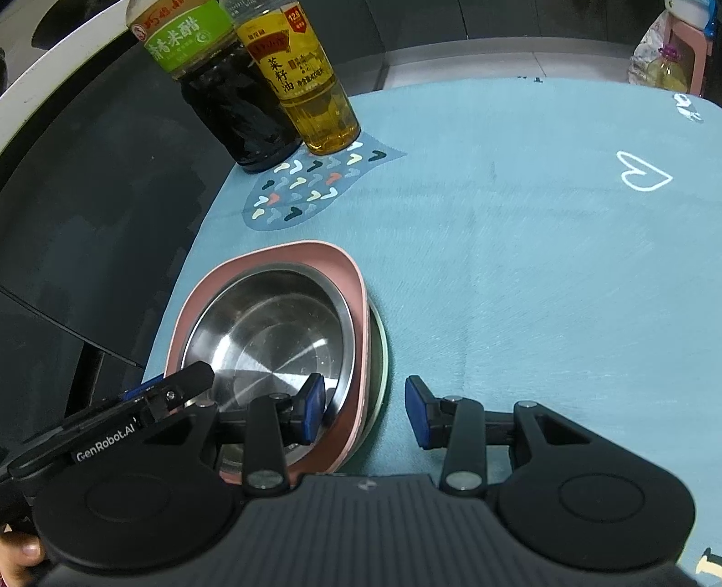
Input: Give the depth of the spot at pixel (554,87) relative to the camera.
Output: 243 millimeters
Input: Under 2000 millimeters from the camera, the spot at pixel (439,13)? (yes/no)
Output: yes
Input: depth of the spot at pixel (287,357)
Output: 184 millimeters
